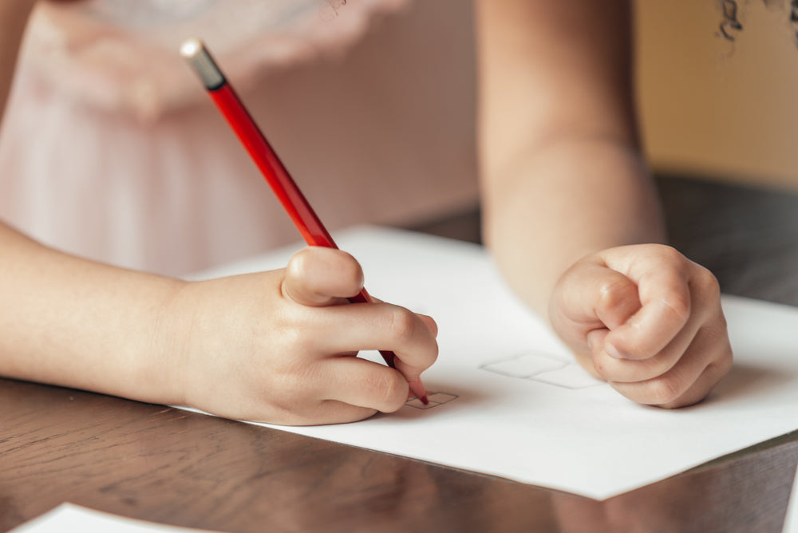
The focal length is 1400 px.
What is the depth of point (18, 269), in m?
0.62
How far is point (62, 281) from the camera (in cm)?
61.1
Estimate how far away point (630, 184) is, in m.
0.73
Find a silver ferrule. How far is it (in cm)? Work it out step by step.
Pixel: (203, 64)
Endpoints: (186, 41), (219, 87)
Apparent size = sqrt((219 - 186)**2 + (87 - 41)**2) = 57 px
Physical size ~ 2.0 cm
Distance = focal length * physical size / apparent size = 1400 * 2.0 / 57 = 49.1 cm
